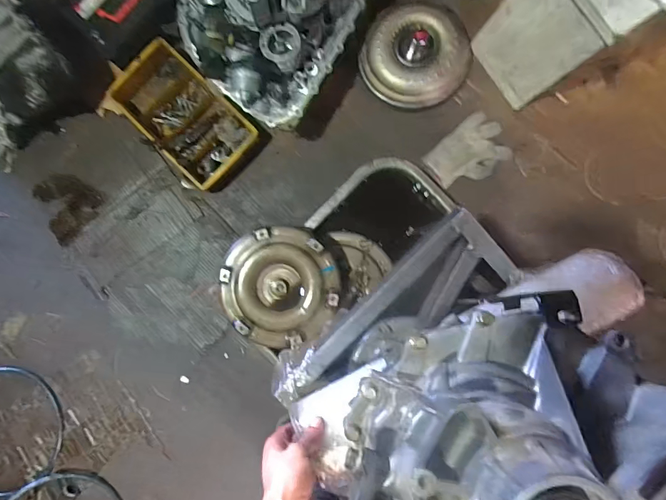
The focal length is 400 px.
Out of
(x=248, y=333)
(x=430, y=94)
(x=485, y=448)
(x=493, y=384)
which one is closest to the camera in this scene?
(x=485, y=448)

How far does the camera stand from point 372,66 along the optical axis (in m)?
0.999

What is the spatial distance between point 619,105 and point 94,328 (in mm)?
1470

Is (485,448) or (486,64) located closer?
(485,448)

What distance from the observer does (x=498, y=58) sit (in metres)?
0.993

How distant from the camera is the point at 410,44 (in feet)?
3.210

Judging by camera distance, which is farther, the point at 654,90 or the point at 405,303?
the point at 654,90

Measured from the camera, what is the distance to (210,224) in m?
1.055

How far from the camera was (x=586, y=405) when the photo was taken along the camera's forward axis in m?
0.438

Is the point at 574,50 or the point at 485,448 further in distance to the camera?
the point at 574,50

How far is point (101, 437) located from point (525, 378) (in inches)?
43.73

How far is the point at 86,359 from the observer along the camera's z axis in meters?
1.041

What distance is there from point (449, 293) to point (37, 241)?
111.9 cm

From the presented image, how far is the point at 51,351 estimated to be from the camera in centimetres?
105.3

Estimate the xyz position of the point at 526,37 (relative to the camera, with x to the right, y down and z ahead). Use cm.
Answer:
(40.9, -45.5, 90.2)

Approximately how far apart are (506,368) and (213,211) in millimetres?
835

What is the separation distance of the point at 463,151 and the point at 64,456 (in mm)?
1357

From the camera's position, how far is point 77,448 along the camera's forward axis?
1.059 m

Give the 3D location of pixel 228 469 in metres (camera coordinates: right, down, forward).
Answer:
(-0.269, 0.562, 1.009)

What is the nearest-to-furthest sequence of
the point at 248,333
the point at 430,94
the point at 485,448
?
1. the point at 485,448
2. the point at 248,333
3. the point at 430,94

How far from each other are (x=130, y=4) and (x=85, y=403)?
1050mm

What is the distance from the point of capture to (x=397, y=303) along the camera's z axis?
0.853 meters

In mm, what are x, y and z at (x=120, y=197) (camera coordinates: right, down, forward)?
(-601, -148, 1083)
